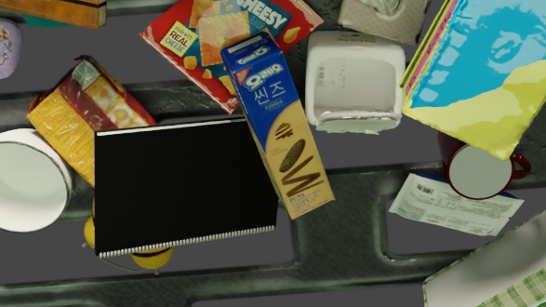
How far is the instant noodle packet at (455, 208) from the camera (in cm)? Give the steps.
Endpoints: (398, 191), (509, 219)
Real size: about 13.1 cm
Size in pixels = sqrt((509 - 398)^2 + (219 - 191)^2) = 114 px
Focal length: about 850 px
Depth = focal length * real size / size in pixels = 850 * 13.1 / 114 = 97.7 cm
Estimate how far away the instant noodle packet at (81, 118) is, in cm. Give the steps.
Endpoints: (80, 55), (151, 126)
Real size: about 10.8 cm
Size in pixels = sqrt((151 - 80)^2 + (126 - 55)^2) = 100 px
Depth = focal length * real size / size in pixels = 850 * 10.8 / 100 = 91.8 cm
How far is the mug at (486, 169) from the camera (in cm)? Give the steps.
Endpoints: (438, 145), (531, 170)
Real size: about 10.6 cm
Size in pixels = sqrt((531 - 438)^2 + (170 - 145)^2) = 96 px
Depth = focal length * real size / size in pixels = 850 * 10.6 / 96 = 93.9 cm
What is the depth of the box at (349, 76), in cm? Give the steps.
Endpoints: (354, 32), (354, 133)
Real size: about 10.5 cm
Size in pixels = 133 - 32 = 101 px
Depth = focal length * real size / size in pixels = 850 * 10.5 / 101 = 88.4 cm
